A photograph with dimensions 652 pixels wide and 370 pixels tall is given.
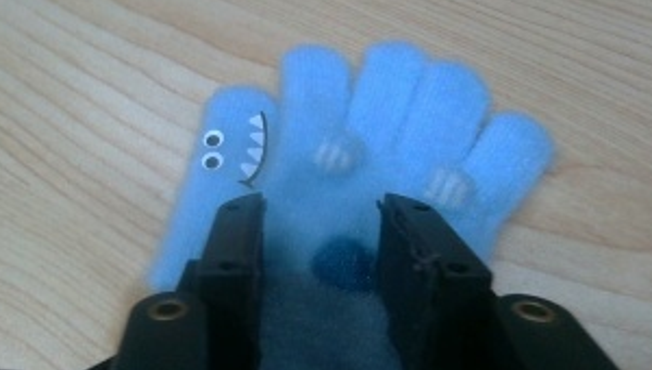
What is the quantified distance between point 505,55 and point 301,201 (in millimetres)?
86

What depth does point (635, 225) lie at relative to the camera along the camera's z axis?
12.9 centimetres

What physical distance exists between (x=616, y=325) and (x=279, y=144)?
0.090m

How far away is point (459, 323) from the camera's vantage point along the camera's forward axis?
0.240 ft

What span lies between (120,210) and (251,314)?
63 millimetres

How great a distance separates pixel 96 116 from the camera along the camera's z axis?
132 mm

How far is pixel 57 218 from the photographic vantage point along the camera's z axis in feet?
0.376

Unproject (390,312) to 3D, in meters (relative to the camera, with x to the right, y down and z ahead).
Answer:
(0.011, 0.023, 0.085)

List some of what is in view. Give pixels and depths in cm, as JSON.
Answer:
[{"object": "blue glove", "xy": [381, 159], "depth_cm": 12.1}]

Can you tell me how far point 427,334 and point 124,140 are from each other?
0.097 meters

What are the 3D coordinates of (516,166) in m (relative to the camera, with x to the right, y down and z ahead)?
(0.048, -0.004, 0.127)

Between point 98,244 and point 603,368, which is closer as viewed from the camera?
point 603,368

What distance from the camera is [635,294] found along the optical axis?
0.119 meters

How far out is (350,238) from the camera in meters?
0.094

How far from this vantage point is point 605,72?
0.155 meters

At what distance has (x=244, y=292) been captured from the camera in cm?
7.0

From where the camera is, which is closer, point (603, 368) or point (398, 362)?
point (603, 368)

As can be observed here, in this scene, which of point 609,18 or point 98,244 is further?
point 609,18
